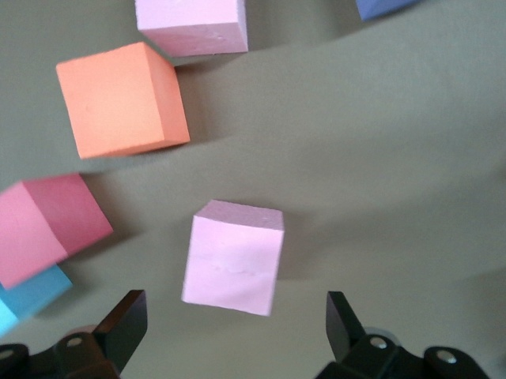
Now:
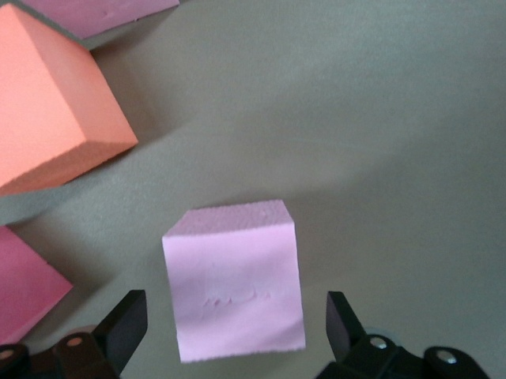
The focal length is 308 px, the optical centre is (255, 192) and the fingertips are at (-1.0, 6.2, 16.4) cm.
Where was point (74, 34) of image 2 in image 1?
[168, 55]
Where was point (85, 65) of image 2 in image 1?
[171, 80]
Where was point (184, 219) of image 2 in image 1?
[209, 206]
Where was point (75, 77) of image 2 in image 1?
[165, 92]
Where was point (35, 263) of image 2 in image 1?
[93, 207]
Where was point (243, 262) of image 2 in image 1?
[242, 247]
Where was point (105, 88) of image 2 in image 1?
[178, 98]
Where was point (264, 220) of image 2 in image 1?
[264, 223]
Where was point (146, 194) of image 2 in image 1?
[184, 179]
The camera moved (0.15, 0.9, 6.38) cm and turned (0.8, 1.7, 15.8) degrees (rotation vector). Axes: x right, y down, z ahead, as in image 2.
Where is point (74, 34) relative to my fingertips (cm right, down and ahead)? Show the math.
In image 1: (168, 55)
Lens distortion: small
Without the rotation = (168, 55) rotated by (-0.8, -1.7, -15.8) degrees = (125, 89)
Parallax in y = 89 − 34 = 55 px
Pixels from centre = 89 − 192 = -103 px
Depth = (focal length × move down − pixels from centre × move ahead) / parallax = (308 × 0.9 − (-103) × 6.38) / 55 = (277.2 − (-657.14)) / 55 = 934.34 / 55 = 17.0 cm
Right of the camera ≈ -10.1 cm
Down from the camera ≈ -8.9 cm
From the fingertips = (right, down, depth) − fingertips = (-10.1, -8.9, 17.0) − (-1.0, 6.2, 16.4) = (-9.1, -15.1, 0.6) cm
Between the fingers? no
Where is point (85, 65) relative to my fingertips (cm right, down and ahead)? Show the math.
In image 1: (171, 80)
Lens distortion: small
Without the rotation = (171, 80) rotated by (-0.8, -1.7, -15.8) degrees = (135, 112)
Parallax in x = 135 − 85 = 50 px
Pixels from centre = 135 − 255 = -120 px
Depth = (focal length × move right − pixels from centre × move ahead) / parallax = (308 × 0.15 − (-120) × 6.38) / 50 = (46.2 − (-765.6)) / 50 = 811.8 / 50 = 16.2 cm
Right of the camera ≈ -9.1 cm
Down from the camera ≈ -6.8 cm
From the fingertips = (right, down, depth) − fingertips = (-9.1, -6.8, 16.2) − (-1.0, 6.2, 16.4) = (-8.1, -13.0, -0.2) cm
Between the fingers? no
